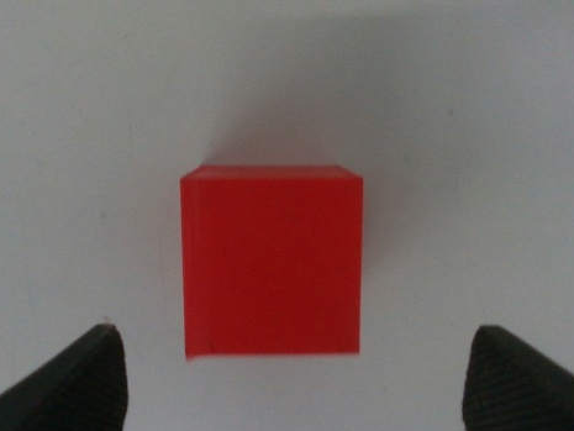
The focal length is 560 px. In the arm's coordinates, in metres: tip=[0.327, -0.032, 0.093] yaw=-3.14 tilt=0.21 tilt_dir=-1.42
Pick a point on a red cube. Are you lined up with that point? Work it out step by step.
Red cube: at (272, 262)
Where the gripper would land: (294, 318)
Gap right in the image ~ -0.007 m
Gap up in the image ~ 0.016 m
Image right, in the arm's axes = (cos(yaw), sin(yaw)) = (cos(-3.14), sin(-3.14)) = (-1.000, -0.002)
Image up, in the arm's axes = (-sin(yaw), cos(yaw)) = (0.002, -1.000)
Move = gap right * image right + gap up * image up = -0.007 * (-1.000, -0.002) + 0.016 * (0.002, -1.000) = (0.007, -0.016) m
Target = tip + move = (0.327, -0.032) + (0.007, -0.016) = (0.334, -0.048) m
Length of the move = sqrt(0.007**2 + (-0.016)**2) = 0.017 m
Lined up (within 0.02 m)? 0.017 < 0.02, so yes
